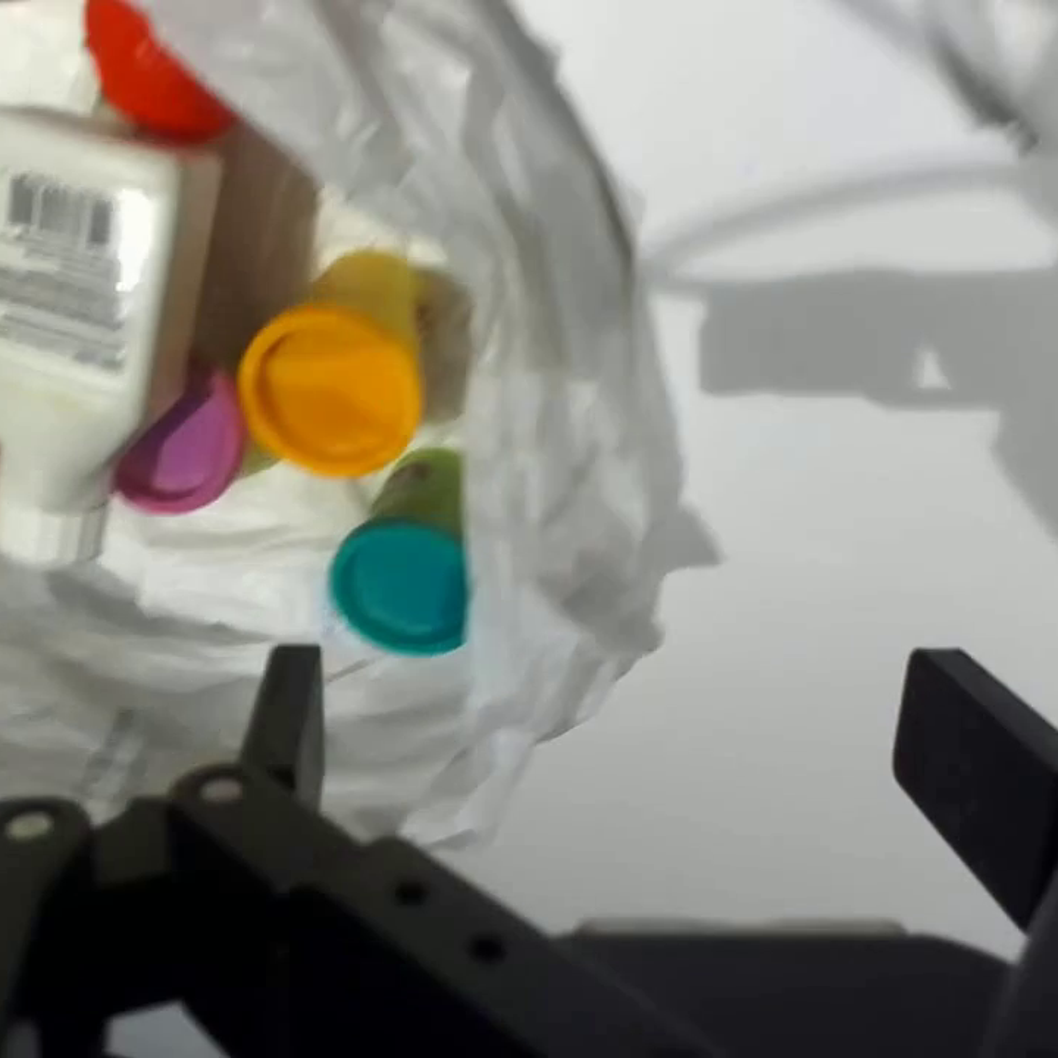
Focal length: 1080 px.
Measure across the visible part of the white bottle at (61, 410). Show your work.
Actual size: about 13.2 cm
Endpoints: (42, 568), (98, 119)
Size in pixels = sqrt((98 - 42)^2 + (568 - 119)^2) = 452 px
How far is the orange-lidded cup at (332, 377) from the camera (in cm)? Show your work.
Actual size: about 6.0 cm
Endpoints: (332, 265), (332, 476)
Size in pixels = 476 - 265 = 211 px
Distance from the camera = focal length * actual size / size in pixels = 1080 * 6.0 / 211 = 30.7 cm
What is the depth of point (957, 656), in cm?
14.8
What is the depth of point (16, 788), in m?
0.37
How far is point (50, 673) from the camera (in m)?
0.40
